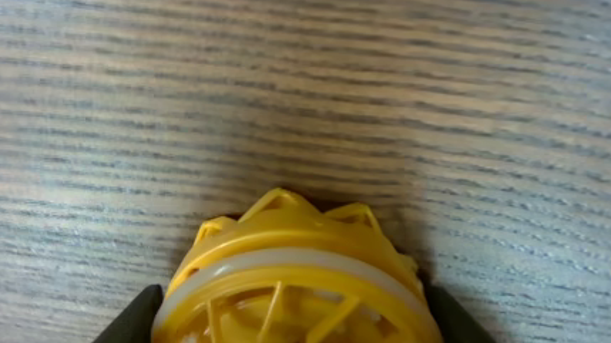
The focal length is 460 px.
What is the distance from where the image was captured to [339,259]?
2.98 inches

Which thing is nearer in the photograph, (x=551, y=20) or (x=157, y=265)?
(x=551, y=20)

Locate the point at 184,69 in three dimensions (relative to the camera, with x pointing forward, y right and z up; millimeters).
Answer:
(82, -22, 18)

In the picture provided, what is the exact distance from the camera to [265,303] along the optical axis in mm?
77

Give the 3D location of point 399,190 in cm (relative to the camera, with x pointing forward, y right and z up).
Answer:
(9.0, 1.8, -0.3)

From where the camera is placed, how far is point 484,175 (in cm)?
8.8

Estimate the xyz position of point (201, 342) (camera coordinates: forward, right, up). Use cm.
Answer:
(7.8, -1.7, -2.8)

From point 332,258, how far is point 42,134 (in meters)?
0.061

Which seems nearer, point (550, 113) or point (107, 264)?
point (550, 113)

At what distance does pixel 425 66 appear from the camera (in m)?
0.079

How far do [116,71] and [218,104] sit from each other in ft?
0.063

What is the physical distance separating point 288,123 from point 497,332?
0.220 ft

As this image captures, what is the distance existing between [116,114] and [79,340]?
0.196 feet

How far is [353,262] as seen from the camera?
2.99 inches

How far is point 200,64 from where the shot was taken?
0.081m

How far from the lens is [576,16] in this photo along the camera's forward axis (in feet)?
0.243

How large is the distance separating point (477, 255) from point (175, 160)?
64 mm

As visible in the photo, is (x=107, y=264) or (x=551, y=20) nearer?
(x=551, y=20)

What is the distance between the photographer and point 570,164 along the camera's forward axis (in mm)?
86

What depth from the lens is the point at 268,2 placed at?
0.076 meters
